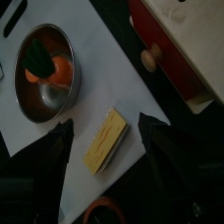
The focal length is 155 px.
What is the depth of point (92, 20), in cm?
27.8
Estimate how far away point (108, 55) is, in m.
0.262
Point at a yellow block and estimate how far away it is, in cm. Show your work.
Pixel: (107, 139)
Opposite edges: (94, 136), (113, 147)
Size in pixels = sqrt((113 - 94)^2 + (147 - 136)^2) = 22 px
Real size: about 3.0 cm
Distance = focal length * real size / size in pixels = 155 * 3.0 / 22 = 21.1 cm
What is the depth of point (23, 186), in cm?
7.0
